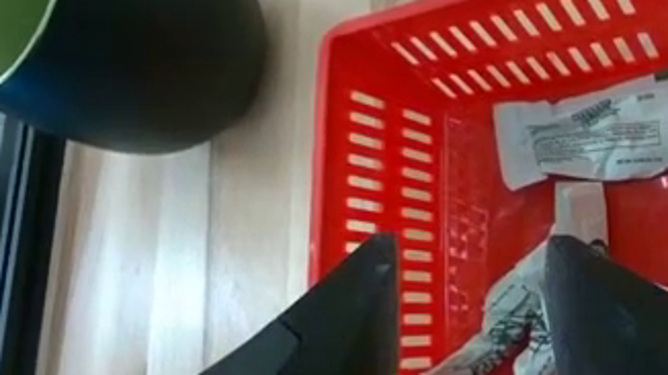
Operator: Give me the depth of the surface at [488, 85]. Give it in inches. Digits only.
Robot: 8.6
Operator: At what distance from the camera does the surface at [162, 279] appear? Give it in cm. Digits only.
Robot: 33.2
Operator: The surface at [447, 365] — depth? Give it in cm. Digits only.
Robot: 20.4
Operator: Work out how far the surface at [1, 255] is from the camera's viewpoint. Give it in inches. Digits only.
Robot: 15.7
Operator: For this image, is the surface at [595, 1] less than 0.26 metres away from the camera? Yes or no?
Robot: yes
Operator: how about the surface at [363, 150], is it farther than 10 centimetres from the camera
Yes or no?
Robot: yes
